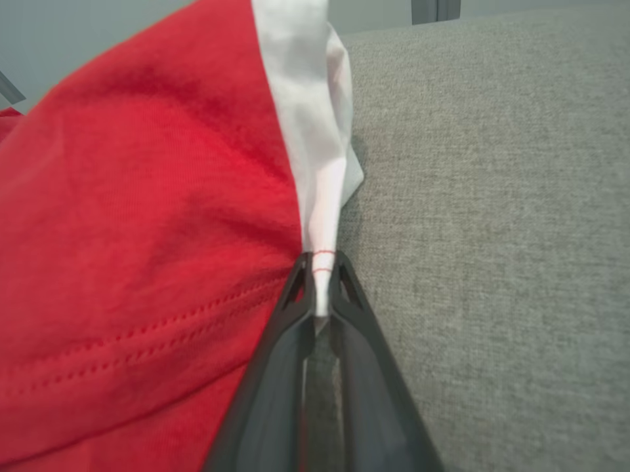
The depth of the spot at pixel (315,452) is 8 centimetres.
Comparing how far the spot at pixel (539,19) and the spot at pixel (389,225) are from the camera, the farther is the spot at pixel (539,19).
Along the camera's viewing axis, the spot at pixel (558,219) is 10 centimetres out.
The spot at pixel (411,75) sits 16 centimetres from the camera.
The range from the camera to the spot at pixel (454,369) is 8 centimetres.
